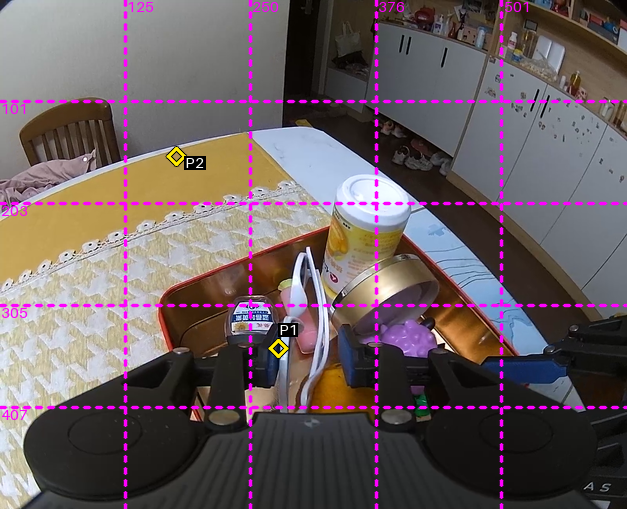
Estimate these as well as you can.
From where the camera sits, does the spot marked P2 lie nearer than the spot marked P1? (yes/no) no
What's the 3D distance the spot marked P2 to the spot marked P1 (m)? The estimated distance from the spot marked P1 to the spot marked P2 is 0.378 m.
